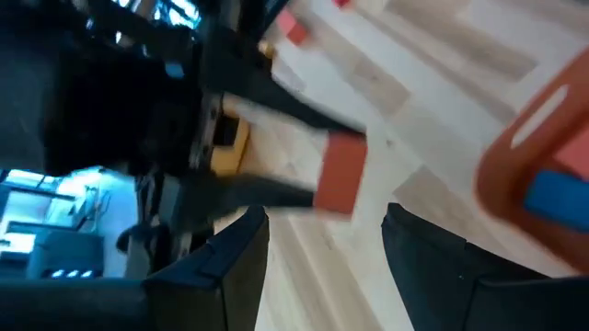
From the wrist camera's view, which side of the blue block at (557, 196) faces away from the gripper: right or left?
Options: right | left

right

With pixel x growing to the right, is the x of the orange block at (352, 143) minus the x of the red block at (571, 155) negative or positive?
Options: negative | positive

negative

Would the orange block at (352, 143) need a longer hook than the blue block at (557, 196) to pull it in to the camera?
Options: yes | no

no

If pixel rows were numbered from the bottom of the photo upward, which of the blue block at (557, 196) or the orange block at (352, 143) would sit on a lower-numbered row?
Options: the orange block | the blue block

the blue block

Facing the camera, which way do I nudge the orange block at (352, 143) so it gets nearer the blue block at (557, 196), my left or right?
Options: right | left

left

